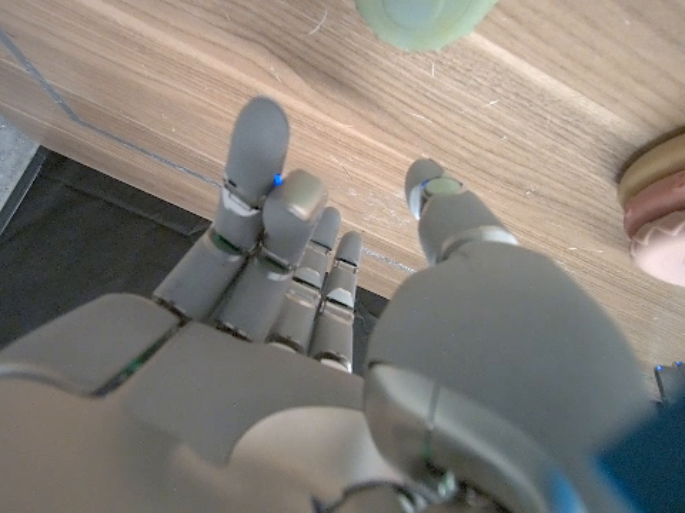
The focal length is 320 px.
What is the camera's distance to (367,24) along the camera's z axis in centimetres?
17.7

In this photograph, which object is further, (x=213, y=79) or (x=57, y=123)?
(x=57, y=123)

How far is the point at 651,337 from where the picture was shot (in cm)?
44.1

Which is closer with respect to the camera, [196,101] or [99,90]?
[196,101]

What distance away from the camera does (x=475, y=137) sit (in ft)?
0.74

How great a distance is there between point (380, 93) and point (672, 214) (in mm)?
163

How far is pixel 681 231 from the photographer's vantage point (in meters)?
0.17

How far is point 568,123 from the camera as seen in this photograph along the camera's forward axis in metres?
0.20

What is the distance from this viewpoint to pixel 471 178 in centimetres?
26.8

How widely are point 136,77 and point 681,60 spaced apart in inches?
14.63

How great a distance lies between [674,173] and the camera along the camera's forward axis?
0.18 metres

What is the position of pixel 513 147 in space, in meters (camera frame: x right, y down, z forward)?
(0.110, -0.065, 0.224)

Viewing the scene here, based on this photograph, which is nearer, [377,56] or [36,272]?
[377,56]

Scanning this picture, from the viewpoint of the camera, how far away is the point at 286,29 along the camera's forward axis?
19.3 cm

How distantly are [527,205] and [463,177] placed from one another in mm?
57

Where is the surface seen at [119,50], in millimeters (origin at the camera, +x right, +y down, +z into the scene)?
(-192, -163, 260)

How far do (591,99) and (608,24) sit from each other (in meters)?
0.04
